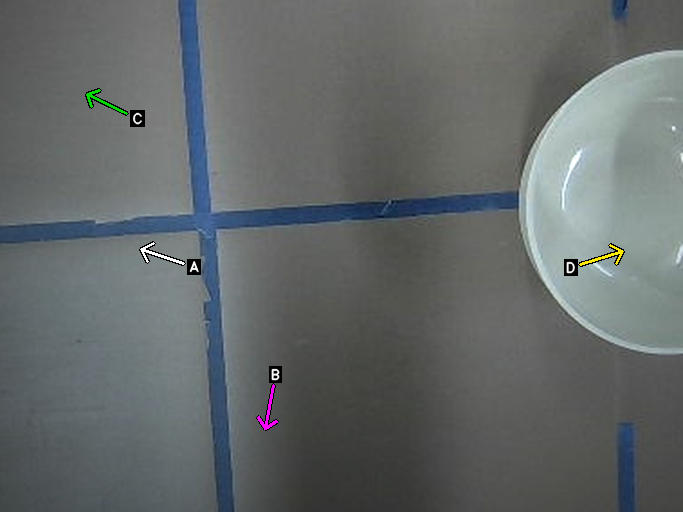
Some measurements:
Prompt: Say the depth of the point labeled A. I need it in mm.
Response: 474 mm

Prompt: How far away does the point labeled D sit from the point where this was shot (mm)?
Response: 501 mm

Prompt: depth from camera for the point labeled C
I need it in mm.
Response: 460 mm

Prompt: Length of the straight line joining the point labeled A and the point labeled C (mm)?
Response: 93 mm

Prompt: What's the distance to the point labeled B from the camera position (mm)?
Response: 495 mm

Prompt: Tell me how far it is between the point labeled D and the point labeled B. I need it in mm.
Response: 232 mm

